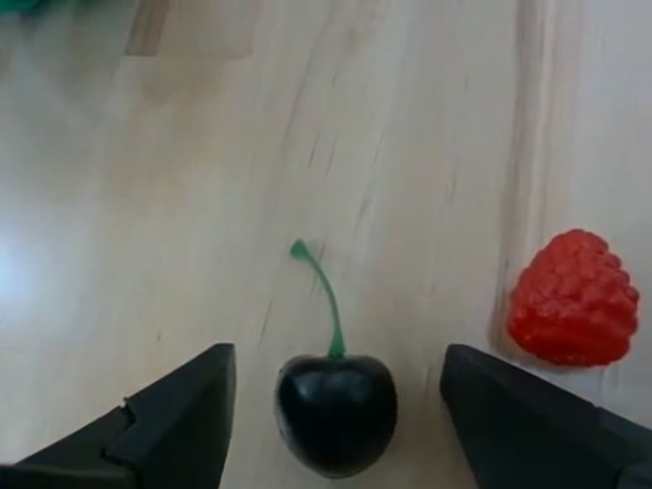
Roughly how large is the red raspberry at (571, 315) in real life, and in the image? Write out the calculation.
Physical size ~ 2.5 cm
Edges: (548, 363), (607, 245)
Size in pixels = sqrt((607 - 548)**2 + (363 - 245)**2) = 132 px
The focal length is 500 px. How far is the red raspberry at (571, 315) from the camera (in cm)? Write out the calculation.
Depth = focal length * physical size / size in pixels = 500 * 2.5 / 132 = 9.5 cm
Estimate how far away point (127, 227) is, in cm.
13.6
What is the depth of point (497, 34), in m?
0.123
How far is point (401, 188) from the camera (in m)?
0.120
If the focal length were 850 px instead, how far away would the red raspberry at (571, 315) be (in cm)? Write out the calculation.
Depth = focal length * physical size / size in pixels = 850 * 2.5 / 132 = 16.1 cm
